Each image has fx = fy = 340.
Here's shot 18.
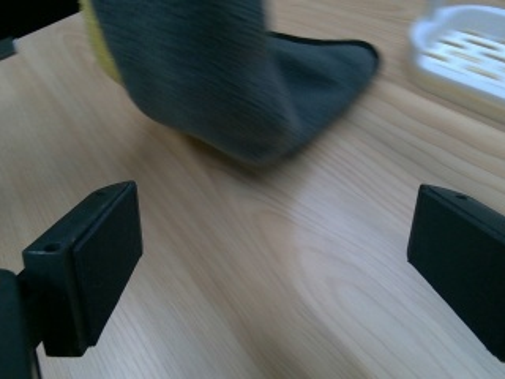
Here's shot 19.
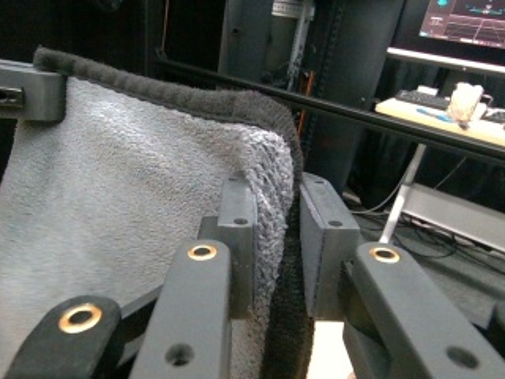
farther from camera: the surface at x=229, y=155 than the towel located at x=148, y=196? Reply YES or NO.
NO
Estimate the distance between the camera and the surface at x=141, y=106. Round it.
0.15 metres
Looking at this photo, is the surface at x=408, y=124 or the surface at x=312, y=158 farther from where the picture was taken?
The surface at x=312, y=158
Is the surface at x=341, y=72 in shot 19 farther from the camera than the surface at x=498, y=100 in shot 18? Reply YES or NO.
YES
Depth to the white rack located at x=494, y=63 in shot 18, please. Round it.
0.21 metres
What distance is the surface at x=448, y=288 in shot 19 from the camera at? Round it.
1.49 metres
